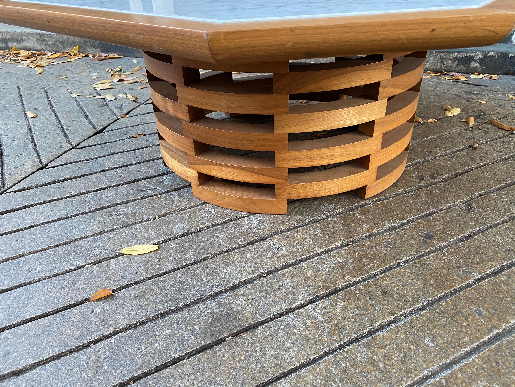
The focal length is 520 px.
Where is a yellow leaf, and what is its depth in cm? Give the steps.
Location: (139, 249)
Edges: (119, 252), (158, 247)
Size in pixels = √((158 - 119)² + (252 - 247)²) = 39 px
Real size ≈ 7.6 cm
Distance from the camera = focal length × real size / size in pixels = 520 × 7.6 / 39 = 101.3 cm
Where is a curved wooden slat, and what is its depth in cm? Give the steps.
Location: (331, 76)
Edges: (273, 83), (391, 68)
Size in pixels = √((391 - 273)² + (83 - 68)²) = 119 px
Real size ≈ 21.4 cm
Distance from the camera = focal length × real size / size in pixels = 520 × 21.4 / 119 = 93.5 cm
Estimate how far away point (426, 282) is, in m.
0.90
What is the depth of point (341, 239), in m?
1.00
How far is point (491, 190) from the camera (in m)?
1.12
